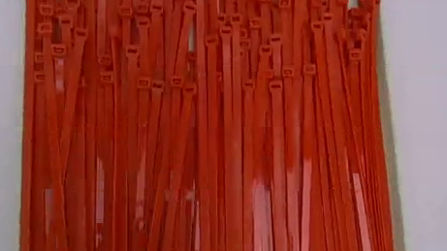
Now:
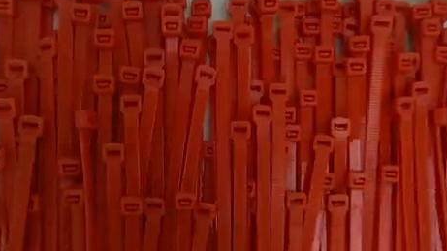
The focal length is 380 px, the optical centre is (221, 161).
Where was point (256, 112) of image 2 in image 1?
[221, 31]
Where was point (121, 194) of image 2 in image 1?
[137, 75]
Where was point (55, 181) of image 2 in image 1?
[95, 69]
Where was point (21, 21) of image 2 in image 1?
out of view
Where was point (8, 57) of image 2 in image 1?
out of view
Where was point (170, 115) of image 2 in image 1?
[167, 32]
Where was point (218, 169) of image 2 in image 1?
[198, 63]
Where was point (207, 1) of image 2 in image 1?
out of view
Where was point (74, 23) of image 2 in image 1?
out of view
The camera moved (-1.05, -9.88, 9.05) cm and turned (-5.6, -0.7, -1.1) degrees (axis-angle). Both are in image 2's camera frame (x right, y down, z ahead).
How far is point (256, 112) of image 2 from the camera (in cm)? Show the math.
Match in image 1: (221, 31)
Lens distortion: small
Without the rotation = (221, 31) rotated by (5.6, 0.7, 1.1) degrees = (229, -12)
Parallax in y = -12 - 112 = -124 px
Pixels from centre = -12 - 161 = -173 px
Depth = (focal length × move down - pixels from centre × move ahead) / parallax = (380 × (-9.88) - (-173) × 9.05) / (-124) = (-3754.4 - (-1565.65)) / (-124) = -2188.75 / (-124) = 17.7 cm
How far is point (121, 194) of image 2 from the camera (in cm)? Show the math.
Match in image 1: (137, 75)
Lens distortion: small
Without the rotation = (137, 75) rotated by (5.6, 0.7, 1.1) degrees = (142, 34)
Parallax in y = 34 - 194 = -160 px
Pixels from centre = 34 - 161 = -127 px
Depth = (focal length × move down - pixels from centre × move ahead) / parallax = (380 × (-9.88) - (-127) × 9.05) / (-160) = (-3754.4 - (-1149.35)) / (-160) = -2605.05 / (-160) = 16.3 cm
